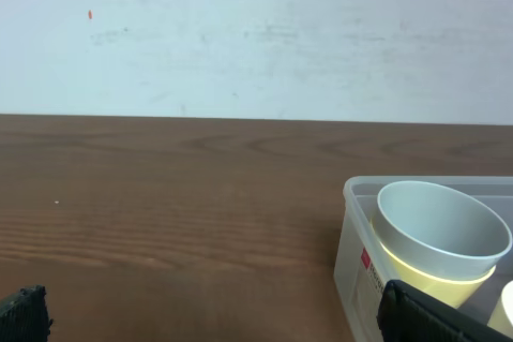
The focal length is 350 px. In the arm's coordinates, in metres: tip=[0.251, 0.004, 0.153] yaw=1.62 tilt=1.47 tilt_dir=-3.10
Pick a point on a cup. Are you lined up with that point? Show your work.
Cup: at (438, 229)
Where the gripper would land, going straight down: below the image
Gap right in the image ≈ 0.171 m
Gap up in the image ≈ 0.129 m
Image right, in the arm's axes = (cos(yaw), sin(yaw)) = (cos(1.62), sin(1.62)) = (-0.049, 0.999)
Image up, in the arm's axes = (-sin(yaw), cos(yaw)) = (-0.999, -0.049)
Move = gap right × image right + gap up × image up = 0.171 × (-0.049, 0.999) + 0.129 × (-0.999, -0.049) = (-0.137, 0.165) m
New position = tip + move = (0.251, 0.004) + (-0.137, 0.165) = (0.114, 0.169) m
Length of the move = √((-0.137)² + 0.165²) = 0.214 m
Lined up (within 0.02 m)? 0.214 ≥ 0.02, so no
